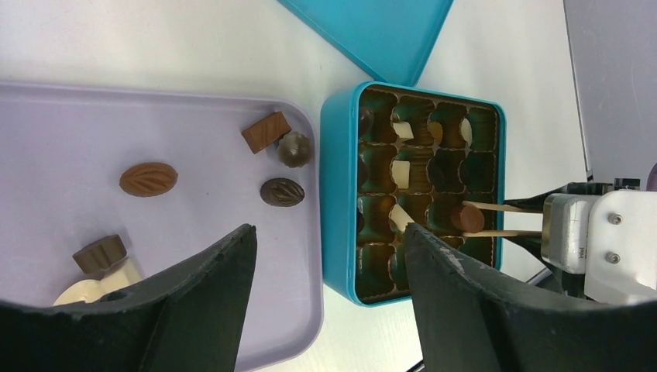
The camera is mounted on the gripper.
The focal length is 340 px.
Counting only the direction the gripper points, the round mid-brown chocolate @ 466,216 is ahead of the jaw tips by 9.7 centimetres.
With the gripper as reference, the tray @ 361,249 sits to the right.
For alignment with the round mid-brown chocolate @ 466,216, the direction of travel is right.
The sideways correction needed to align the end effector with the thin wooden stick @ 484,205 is 14.6 centimetres right.
